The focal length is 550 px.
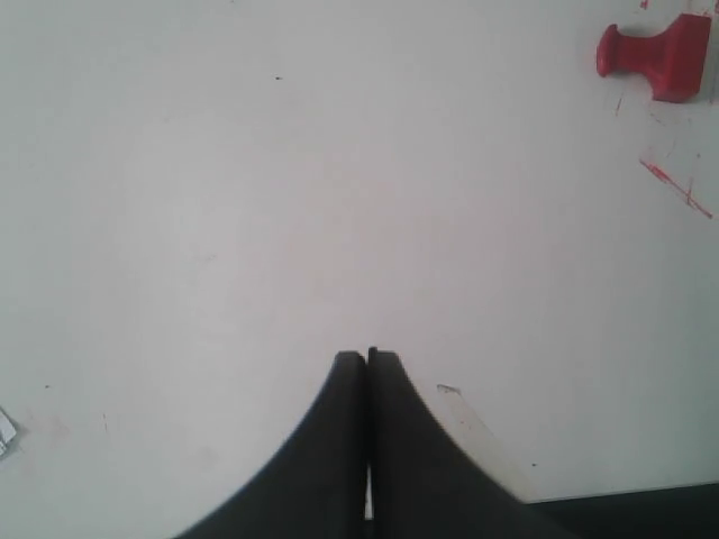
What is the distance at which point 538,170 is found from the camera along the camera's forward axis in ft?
1.035

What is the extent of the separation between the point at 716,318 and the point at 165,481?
32.2 centimetres

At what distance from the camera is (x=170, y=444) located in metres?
0.315

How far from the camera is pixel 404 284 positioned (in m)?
0.315

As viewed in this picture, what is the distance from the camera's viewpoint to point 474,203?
0.316 metres

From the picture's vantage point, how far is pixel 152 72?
0.322 metres

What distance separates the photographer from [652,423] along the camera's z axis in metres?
0.312

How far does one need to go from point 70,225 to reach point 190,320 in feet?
0.289

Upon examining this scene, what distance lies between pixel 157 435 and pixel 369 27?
262mm

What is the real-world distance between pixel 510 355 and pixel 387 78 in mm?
173

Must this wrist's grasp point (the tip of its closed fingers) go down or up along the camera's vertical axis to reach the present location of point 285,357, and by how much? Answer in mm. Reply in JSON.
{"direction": "down", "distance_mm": 33}

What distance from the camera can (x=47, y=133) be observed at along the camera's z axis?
12.67 inches

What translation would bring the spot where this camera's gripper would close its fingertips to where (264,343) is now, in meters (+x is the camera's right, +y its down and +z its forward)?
(-0.055, 0.024, 0.196)

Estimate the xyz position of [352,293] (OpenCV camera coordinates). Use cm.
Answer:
(-0.3, 2.8, 31.6)

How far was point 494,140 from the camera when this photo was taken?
316 millimetres

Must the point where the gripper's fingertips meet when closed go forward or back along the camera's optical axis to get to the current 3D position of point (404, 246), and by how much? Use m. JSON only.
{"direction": "forward", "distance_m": 0.196}

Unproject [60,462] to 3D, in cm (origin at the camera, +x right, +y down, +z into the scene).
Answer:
(-16.8, 12.3, 31.6)

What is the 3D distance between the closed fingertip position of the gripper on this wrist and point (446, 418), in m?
0.210

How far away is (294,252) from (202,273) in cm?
5.4

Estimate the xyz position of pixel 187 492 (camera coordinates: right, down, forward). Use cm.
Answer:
(-9.6, 14.0, 31.4)

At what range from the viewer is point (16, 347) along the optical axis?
12.54 inches

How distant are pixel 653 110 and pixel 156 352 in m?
0.312
